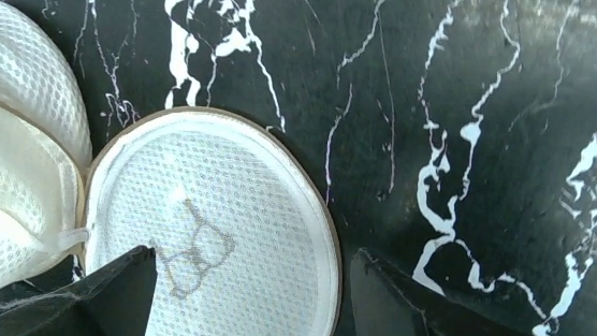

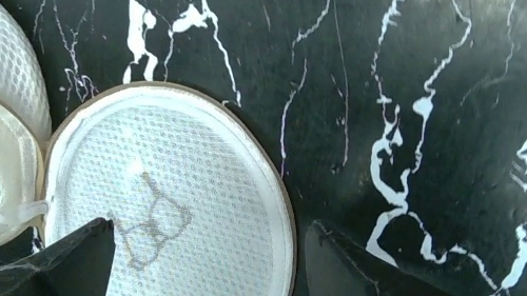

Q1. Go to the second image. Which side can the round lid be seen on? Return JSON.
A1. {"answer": "left"}

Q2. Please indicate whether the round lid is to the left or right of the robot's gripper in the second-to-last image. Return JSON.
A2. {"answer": "left"}

